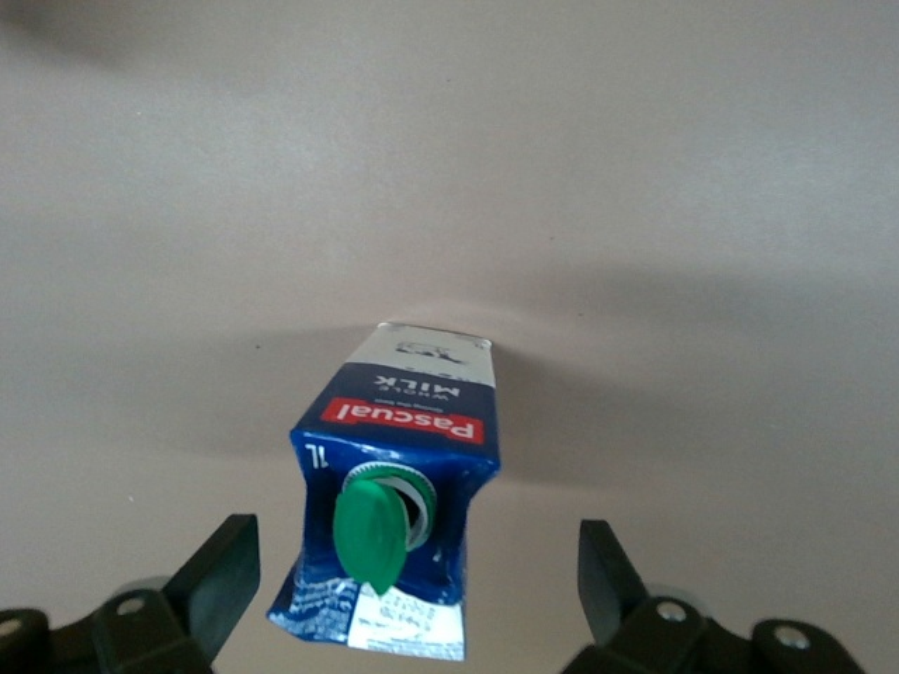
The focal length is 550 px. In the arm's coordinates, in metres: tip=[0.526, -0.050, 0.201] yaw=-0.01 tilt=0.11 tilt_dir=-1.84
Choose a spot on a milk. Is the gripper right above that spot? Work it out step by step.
Milk: at (401, 465)
Where the gripper would land: (421, 536)
Gap right in the image ≈ -0.006 m
Gap up in the image ≈ 0.021 m
Image right, in the arm's axes = (cos(yaw), sin(yaw)) = (cos(-0.01), sin(-0.01)) = (1.000, -0.010)
Image up, in the arm's axes = (-sin(yaw), cos(yaw)) = (0.010, 1.000)
Move = gap right · image right + gap up · image up = -0.006 · (1.000, -0.010) + 0.021 · (0.010, 1.000) = (-0.006, 0.021) m
Target = tip + move = (0.526, -0.050) + (-0.006, 0.021) = (0.520, -0.029) m
Length of the move = √((-0.006)² + 0.021²) = 0.022 m
Lined up (within 0.02 m)? 0.022 ≥ 0.02, so no
